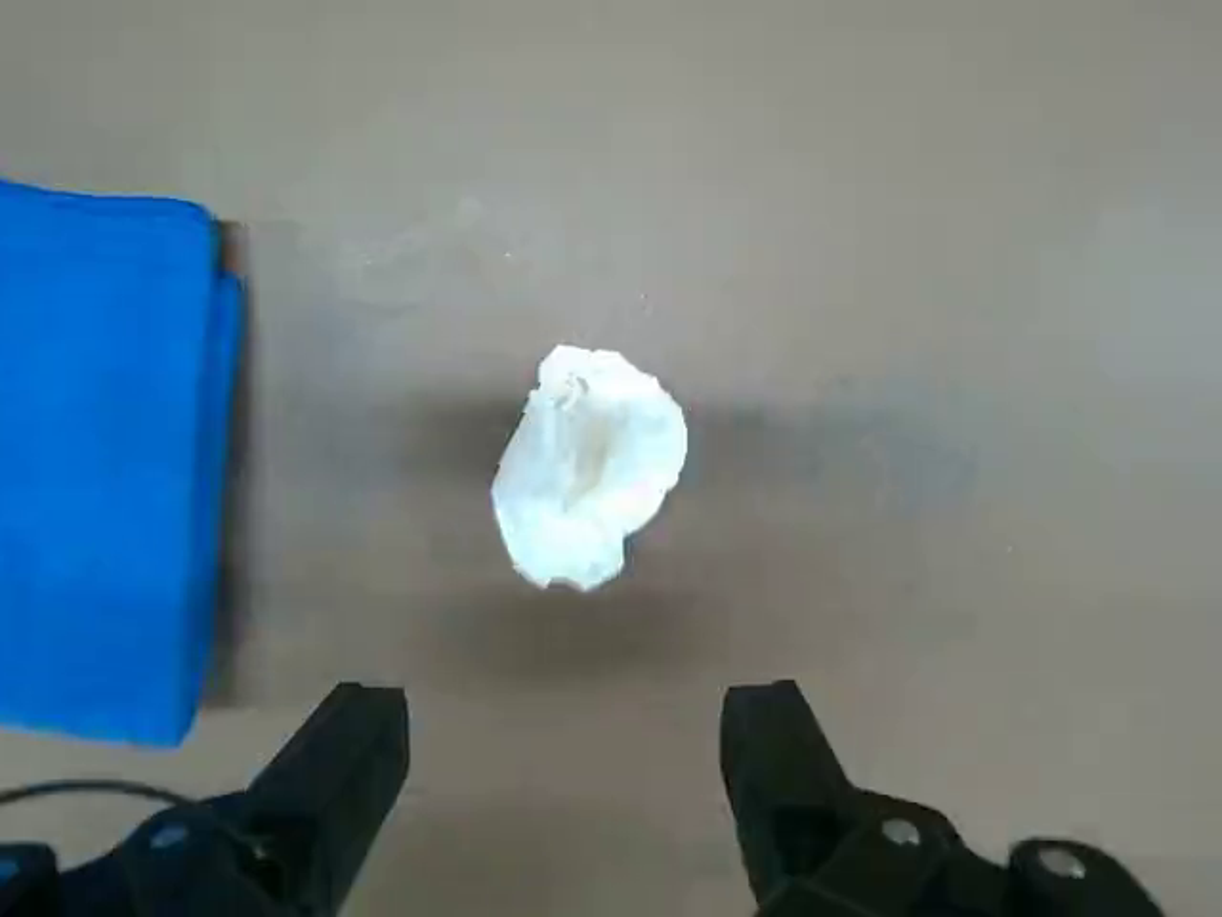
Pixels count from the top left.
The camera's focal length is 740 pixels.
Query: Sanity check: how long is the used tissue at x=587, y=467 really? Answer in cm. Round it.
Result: 8
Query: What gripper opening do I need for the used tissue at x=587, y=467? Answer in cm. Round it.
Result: 6
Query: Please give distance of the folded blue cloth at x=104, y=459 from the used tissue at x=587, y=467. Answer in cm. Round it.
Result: 16
